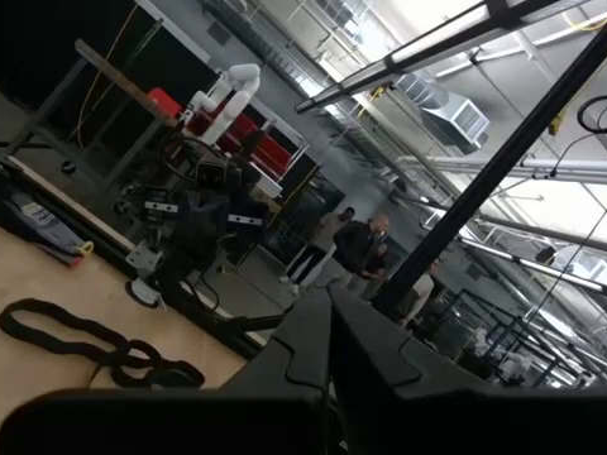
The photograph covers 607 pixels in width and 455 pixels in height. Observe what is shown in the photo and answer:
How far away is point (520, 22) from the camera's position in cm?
187.3

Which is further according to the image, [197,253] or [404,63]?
[404,63]

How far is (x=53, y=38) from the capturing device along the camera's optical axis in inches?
154.92

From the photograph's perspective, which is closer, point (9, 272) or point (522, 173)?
point (9, 272)

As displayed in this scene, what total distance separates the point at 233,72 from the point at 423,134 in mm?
2798

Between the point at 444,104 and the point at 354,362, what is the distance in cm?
434.6

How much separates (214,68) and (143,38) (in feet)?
2.46

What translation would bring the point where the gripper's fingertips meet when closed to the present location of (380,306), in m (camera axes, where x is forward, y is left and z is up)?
(0.697, -0.143, -0.135)

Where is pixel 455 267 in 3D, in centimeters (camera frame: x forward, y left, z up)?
(485.5, -178.5, -46.9)

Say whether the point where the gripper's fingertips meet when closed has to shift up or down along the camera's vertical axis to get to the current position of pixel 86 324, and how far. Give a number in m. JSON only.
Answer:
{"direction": "down", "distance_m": 0.098}

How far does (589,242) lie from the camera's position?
375.0 centimetres

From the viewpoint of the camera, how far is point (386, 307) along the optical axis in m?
0.81

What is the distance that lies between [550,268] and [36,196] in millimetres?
4911

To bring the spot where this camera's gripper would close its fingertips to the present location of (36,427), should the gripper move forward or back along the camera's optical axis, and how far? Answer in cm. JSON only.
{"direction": "back", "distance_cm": 7.5}

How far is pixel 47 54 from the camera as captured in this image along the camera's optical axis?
3.95 meters

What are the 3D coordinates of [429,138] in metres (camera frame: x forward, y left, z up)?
(4.801, -1.456, 1.033)

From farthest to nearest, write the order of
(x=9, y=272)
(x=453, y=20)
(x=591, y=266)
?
1. (x=591, y=266)
2. (x=453, y=20)
3. (x=9, y=272)

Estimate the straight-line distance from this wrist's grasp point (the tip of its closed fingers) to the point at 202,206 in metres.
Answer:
0.47

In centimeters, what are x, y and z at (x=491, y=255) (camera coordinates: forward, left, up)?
(480.2, -217.4, -33.1)

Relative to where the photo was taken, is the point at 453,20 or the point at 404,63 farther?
the point at 404,63

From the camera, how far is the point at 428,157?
484.5 cm

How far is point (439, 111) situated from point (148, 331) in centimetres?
395.5

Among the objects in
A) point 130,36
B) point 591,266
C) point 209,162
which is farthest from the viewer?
point 591,266

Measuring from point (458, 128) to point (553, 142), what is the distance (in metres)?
0.82

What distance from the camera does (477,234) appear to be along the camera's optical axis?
194.10 inches

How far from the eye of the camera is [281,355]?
67 millimetres

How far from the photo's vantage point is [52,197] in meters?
0.71
